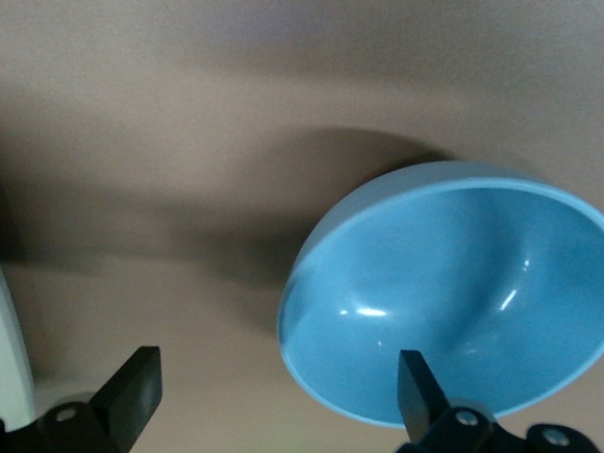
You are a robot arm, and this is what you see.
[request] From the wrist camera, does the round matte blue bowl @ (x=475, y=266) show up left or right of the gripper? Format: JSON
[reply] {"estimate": "right"}
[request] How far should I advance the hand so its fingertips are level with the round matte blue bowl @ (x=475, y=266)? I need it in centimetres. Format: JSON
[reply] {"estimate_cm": 4.3}
